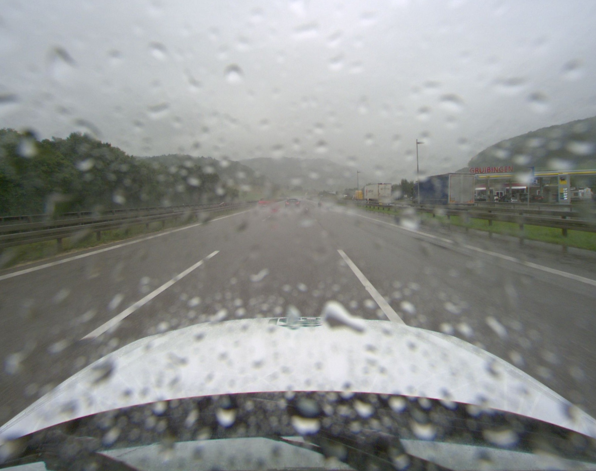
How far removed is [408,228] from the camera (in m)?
15.0

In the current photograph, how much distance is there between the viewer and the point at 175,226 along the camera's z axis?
703 inches

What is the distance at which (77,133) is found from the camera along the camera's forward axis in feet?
155

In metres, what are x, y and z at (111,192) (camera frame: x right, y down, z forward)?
(-31.30, -7.23, 52.47)

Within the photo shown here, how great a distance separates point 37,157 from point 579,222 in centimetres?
5012

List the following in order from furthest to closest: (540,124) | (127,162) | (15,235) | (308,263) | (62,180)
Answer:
(127,162)
(62,180)
(540,124)
(15,235)
(308,263)

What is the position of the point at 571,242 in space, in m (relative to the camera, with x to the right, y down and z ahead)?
(7.99, 0.16, 9.74)

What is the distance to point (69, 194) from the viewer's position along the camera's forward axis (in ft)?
139

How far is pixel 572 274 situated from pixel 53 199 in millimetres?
49208

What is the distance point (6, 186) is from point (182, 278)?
1532 inches

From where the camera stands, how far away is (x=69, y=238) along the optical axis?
10.8 m

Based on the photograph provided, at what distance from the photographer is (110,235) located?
13.3m

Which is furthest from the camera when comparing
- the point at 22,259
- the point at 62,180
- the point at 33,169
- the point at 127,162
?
the point at 127,162

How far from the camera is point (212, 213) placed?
28.4 metres

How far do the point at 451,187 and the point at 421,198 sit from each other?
755 cm

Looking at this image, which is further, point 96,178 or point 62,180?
point 96,178

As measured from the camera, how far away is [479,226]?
14519 millimetres

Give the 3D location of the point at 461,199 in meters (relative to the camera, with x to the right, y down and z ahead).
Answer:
(15.92, -3.55, 31.66)

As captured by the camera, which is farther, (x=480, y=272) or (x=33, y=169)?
(x=33, y=169)

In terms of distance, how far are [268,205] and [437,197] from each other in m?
20.3

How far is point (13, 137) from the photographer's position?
122 ft

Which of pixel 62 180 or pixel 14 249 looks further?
pixel 62 180

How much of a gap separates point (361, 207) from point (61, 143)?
4456 centimetres
